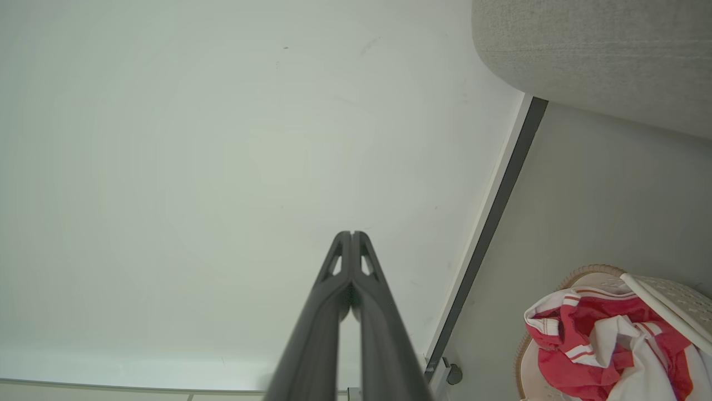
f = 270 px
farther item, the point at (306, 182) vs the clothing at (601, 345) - the point at (306, 182)
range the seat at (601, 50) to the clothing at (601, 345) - 338 millimetres
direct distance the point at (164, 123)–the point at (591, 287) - 834 millimetres
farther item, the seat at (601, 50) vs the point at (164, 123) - the point at (164, 123)
